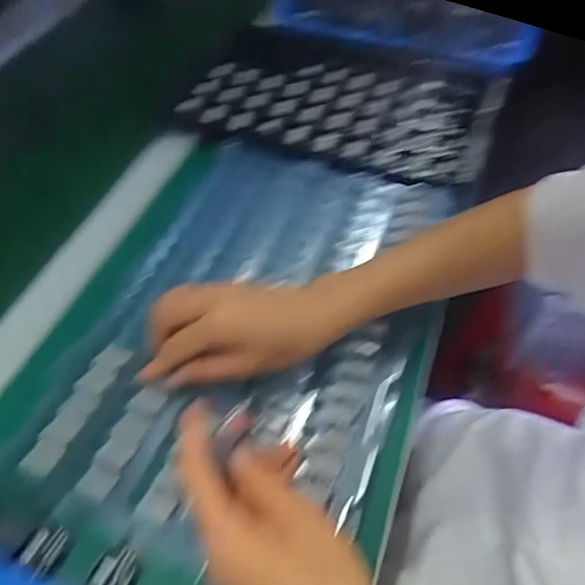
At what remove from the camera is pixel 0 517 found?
326mm

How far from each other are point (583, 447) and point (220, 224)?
1.260 ft

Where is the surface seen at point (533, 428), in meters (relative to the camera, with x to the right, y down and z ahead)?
(0.247, 0.140, 0.541)

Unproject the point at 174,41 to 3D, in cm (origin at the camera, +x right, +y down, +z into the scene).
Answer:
(-13.8, -29.3, 61.4)

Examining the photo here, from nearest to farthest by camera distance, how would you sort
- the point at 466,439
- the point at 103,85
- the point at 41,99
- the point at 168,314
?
the point at 168,314, the point at 466,439, the point at 103,85, the point at 41,99

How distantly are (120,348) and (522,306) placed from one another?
0.440 metres

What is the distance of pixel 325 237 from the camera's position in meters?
0.474

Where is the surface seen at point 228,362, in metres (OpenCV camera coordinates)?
(-0.044, 0.048, 0.356)

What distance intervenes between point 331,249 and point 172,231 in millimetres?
144

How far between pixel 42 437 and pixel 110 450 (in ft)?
0.146

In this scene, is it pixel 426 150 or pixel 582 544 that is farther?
pixel 426 150

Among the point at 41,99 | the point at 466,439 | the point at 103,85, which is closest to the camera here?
the point at 466,439

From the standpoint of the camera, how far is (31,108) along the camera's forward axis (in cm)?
96.2

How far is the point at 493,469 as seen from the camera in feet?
1.693

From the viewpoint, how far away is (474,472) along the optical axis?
52.0 cm

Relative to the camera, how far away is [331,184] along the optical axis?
19.82 inches

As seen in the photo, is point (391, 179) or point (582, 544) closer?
point (582, 544)

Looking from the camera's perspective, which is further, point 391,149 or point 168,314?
point 391,149

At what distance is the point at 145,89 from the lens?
0.784 m

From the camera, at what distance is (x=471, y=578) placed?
0.433 meters

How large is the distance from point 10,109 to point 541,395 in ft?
3.377

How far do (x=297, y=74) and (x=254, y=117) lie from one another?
0.103 m

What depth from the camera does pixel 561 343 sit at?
61.7cm
